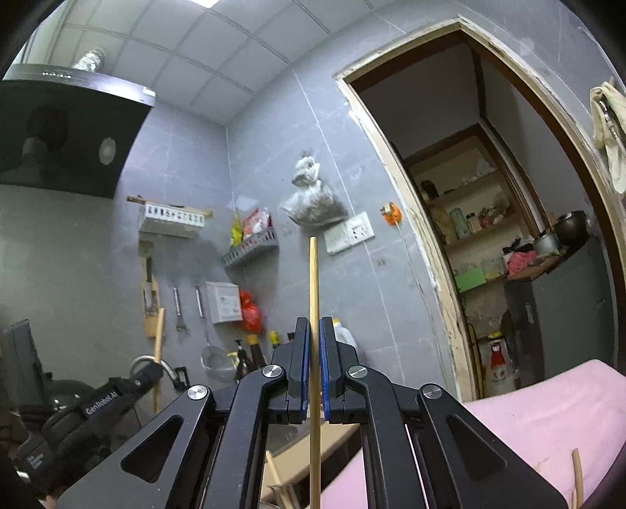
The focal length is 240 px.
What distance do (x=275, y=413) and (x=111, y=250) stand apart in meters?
0.87

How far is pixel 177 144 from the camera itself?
3.235 ft

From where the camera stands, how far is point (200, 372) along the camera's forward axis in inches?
28.65

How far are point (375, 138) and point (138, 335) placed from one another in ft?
3.41

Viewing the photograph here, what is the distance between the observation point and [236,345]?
35.10 inches

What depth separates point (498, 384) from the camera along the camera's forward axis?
1.02 meters

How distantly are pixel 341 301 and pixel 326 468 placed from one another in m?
0.52

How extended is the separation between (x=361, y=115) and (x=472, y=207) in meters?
1.40

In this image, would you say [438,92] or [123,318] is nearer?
[123,318]

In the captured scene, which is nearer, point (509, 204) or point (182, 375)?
point (182, 375)

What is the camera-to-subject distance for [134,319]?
61.1 centimetres

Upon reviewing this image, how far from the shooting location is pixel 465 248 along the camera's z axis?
1.64 m

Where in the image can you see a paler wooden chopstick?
[313, 282]

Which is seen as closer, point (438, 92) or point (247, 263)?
point (247, 263)

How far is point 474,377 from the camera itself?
54.1cm

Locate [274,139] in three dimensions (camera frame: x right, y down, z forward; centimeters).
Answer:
(-17.2, -58.5, 103.8)

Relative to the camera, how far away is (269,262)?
98.6 centimetres

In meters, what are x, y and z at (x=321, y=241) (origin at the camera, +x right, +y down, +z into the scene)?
(0.038, -0.071, 0.839)
